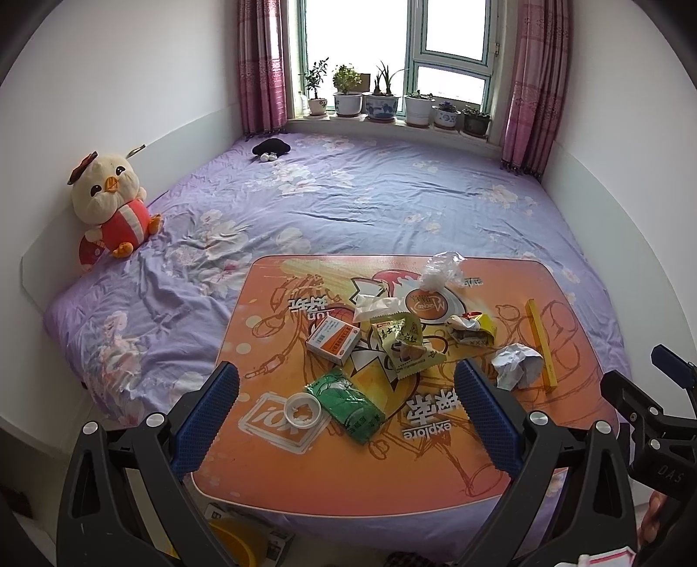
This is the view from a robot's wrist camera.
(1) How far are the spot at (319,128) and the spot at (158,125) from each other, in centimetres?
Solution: 109.9
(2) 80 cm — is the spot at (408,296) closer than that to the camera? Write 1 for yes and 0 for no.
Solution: 1
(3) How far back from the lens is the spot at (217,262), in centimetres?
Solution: 81.8
